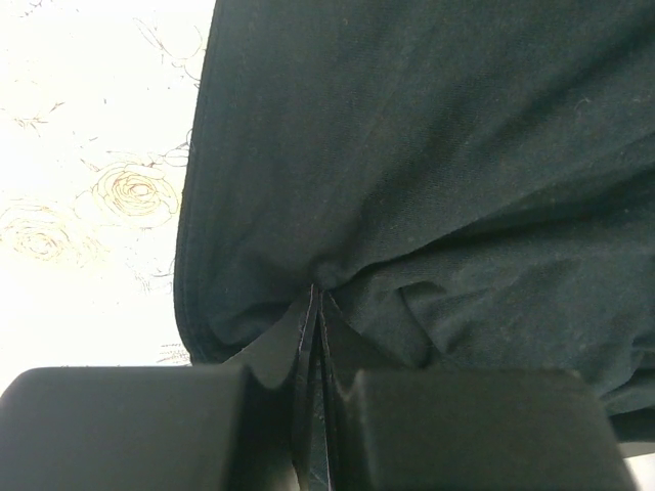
In this photo, of the spot at <52, 160> and the spot at <73, 285>, the more distant one is the spot at <73, 285>.
For the spot at <125, 353> versus the spot at <332, 161>, closer to the camera is the spot at <332, 161>.
As far as I can tell, the spot at <181, 125> is 4 in from the camera.
Along the camera's viewing axis, the spot at <204, 271> is 6 in out.
The camera depth at the spot at <365, 301> is 6 in.
